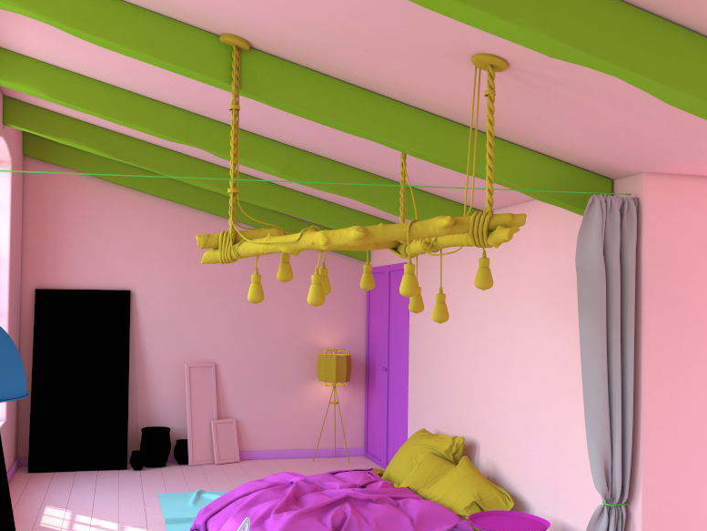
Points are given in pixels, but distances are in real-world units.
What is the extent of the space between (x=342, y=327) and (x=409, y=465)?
350 centimetres

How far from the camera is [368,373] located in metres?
11.0

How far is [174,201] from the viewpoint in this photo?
10.4 metres

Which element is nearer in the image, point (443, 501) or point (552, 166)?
point (552, 166)

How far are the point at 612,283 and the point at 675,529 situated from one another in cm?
166

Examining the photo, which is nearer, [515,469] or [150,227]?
[515,469]

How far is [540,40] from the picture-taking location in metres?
3.31

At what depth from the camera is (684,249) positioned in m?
5.41

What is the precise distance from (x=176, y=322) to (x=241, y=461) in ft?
6.55

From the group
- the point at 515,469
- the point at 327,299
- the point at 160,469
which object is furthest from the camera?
the point at 327,299

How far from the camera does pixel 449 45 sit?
4.23 metres

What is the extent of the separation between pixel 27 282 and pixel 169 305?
176cm

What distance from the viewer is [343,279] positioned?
1101cm

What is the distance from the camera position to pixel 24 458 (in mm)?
9724

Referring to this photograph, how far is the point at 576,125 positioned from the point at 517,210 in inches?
86.0

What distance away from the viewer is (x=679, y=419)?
5346 mm

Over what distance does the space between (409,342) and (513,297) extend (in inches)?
102

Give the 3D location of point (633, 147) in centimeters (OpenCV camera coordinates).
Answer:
(168, -71, 496)

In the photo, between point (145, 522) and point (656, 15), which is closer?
point (656, 15)

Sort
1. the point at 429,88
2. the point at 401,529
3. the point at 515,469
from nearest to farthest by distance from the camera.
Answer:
the point at 429,88
the point at 401,529
the point at 515,469

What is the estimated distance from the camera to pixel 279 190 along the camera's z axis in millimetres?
8909

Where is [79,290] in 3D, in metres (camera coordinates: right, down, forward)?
(-3.43, 0.31, 9.97)

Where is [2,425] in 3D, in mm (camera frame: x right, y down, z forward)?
(-3761, 1713, 8440)
